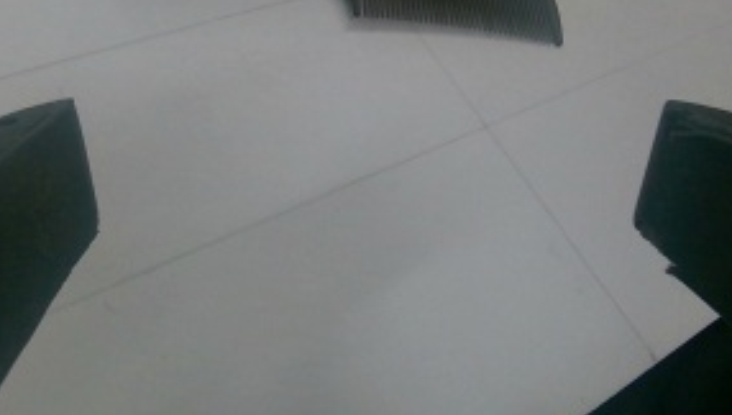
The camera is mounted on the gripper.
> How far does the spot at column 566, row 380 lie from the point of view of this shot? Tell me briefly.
Roughly 199mm from the viewpoint.
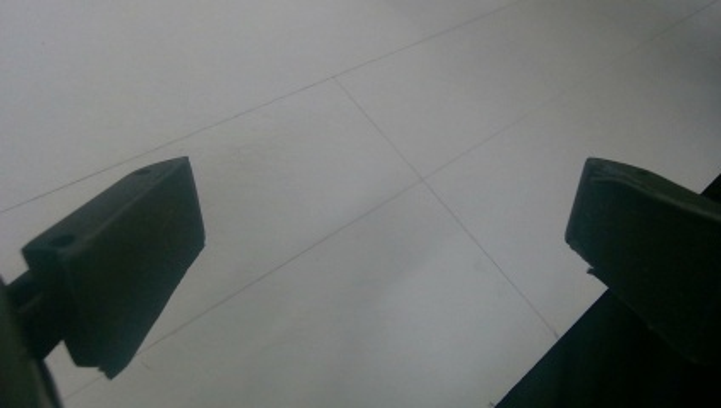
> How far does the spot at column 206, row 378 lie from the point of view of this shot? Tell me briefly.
Roughly 151mm from the viewpoint.
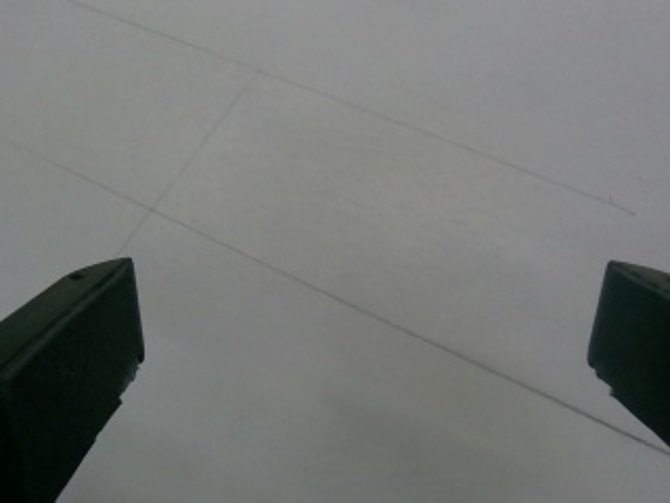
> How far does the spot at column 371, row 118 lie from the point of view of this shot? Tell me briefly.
Roughly 221mm from the viewpoint.
